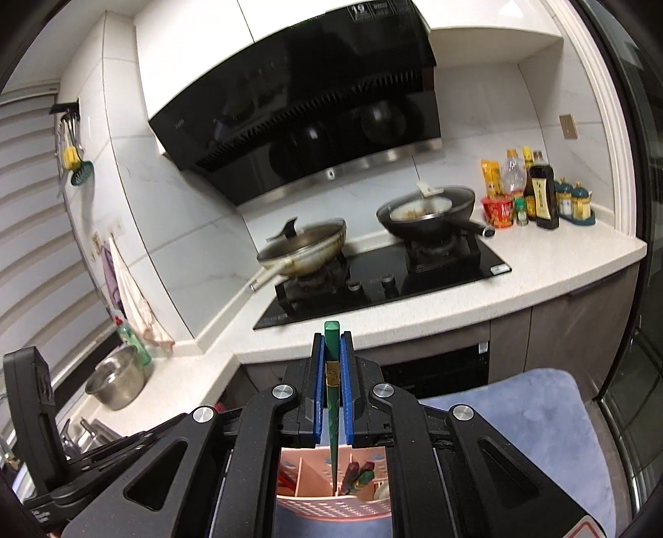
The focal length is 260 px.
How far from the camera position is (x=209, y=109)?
1.912 ft

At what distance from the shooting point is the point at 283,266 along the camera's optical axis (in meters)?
0.695

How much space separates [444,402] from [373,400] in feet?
1.293

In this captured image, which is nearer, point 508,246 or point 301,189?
point 508,246

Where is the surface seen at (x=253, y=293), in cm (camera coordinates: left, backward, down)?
(33.9, -105.2, 6.3)

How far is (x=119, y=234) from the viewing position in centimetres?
58.5

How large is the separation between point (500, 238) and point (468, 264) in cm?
21.4

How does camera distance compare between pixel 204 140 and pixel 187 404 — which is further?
pixel 204 140

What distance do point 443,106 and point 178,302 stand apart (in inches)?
46.49

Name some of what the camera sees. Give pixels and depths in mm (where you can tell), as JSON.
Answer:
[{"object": "green chopstick", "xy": [332, 397]}, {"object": "blue cloth-covered table", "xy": [531, 418], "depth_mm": 264}, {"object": "pink slotted utensil basket", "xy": [332, 503]}]

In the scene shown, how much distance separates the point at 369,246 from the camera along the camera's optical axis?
1057mm

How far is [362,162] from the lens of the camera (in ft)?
2.895

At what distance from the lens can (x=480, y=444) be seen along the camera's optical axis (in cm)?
4.9

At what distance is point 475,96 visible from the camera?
28.45 inches

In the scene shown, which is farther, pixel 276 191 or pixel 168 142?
pixel 276 191

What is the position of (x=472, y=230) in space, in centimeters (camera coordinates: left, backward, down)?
(-28.5, -46.7, -9.8)

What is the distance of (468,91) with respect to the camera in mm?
721

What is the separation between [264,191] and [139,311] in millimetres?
661
